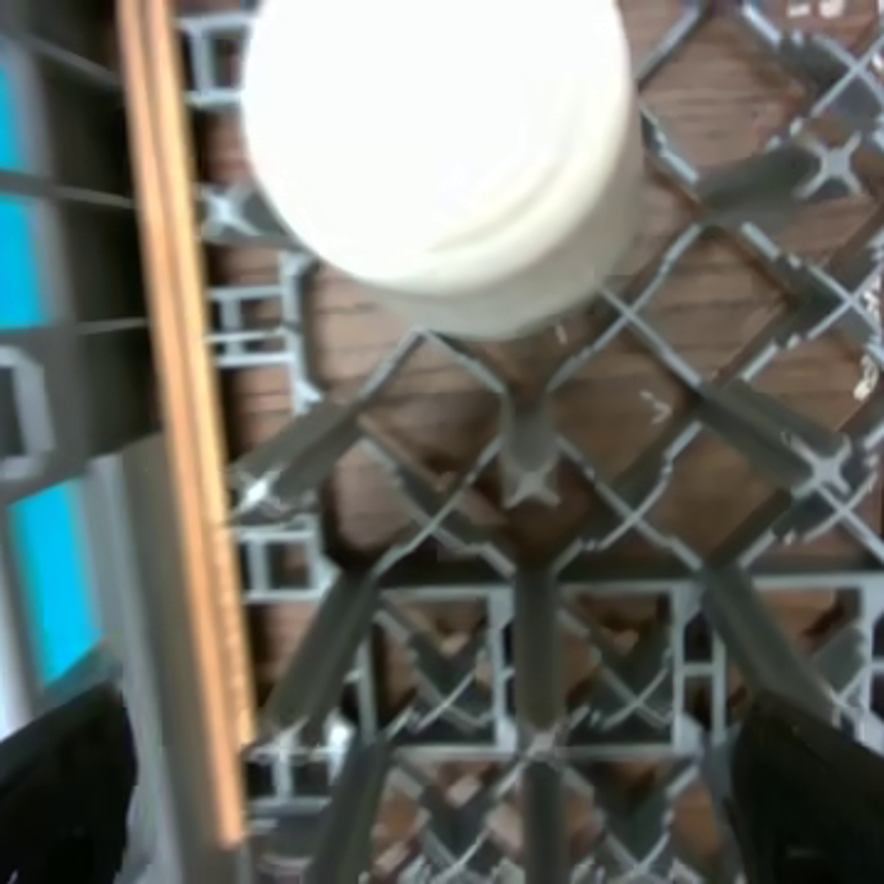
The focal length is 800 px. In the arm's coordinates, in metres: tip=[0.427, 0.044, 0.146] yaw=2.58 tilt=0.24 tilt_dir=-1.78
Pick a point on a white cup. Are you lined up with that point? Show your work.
White cup: pixel (438, 148)
Spot straight below the gripper: (472, 464)
Gap right in the picture ≈ -0.003 m
Gap up in the picture ≈ 0.072 m
Picture right, in the arm's axes = (cos(yaw), sin(yaw)) = (cos(2.58), sin(2.58)) = (-0.846, 0.533)
Picture up, in the arm's axes = (-sin(yaw), cos(yaw)) = (-0.533, -0.846)
Move = gap right × picture right + gap up × picture up = -0.003 × (-0.846, 0.533) + 0.072 × (-0.533, -0.846) = (-0.036, -0.063) m
New position = tip + move = (0.427, 0.044) + (-0.036, -0.063) = (0.391, -0.019) m
Length of the move = √((-0.036)² + (-0.063)²) = 0.073 m
Lined up (within 0.02 m)? 0.073 ≥ 0.02, so no
